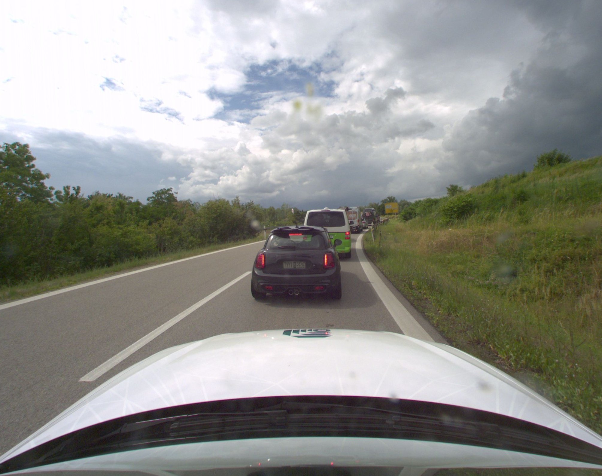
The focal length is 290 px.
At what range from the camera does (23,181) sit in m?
16.3

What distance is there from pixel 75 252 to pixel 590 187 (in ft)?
84.5

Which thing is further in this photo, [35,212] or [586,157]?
[586,157]

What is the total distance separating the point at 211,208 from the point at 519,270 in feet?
83.8

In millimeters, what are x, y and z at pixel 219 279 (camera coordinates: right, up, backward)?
(-2168, -1053, -7801)

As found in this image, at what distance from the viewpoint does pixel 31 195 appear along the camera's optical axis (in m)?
17.6

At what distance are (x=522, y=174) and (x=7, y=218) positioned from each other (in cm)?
3883

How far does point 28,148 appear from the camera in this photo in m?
17.5

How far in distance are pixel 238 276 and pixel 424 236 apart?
11.7 meters

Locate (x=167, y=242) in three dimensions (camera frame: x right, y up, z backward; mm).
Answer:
(-9801, -305, -21422)

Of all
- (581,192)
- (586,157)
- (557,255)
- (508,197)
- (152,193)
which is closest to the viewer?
(557,255)

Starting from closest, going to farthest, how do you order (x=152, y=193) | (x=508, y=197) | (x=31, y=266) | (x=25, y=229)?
(x=31, y=266)
(x=25, y=229)
(x=508, y=197)
(x=152, y=193)

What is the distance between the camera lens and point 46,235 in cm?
1289

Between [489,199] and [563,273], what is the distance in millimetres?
17554

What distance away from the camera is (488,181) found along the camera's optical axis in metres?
35.3

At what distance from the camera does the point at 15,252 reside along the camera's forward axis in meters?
12.2

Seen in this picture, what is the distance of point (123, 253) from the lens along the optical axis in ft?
53.8

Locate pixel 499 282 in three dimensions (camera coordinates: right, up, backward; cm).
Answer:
(495, -107, -735)

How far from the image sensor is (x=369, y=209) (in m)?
47.1

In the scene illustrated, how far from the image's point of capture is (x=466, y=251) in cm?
1070

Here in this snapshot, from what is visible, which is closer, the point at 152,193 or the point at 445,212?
the point at 445,212

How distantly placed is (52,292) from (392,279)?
25.9ft

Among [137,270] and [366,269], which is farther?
[137,270]
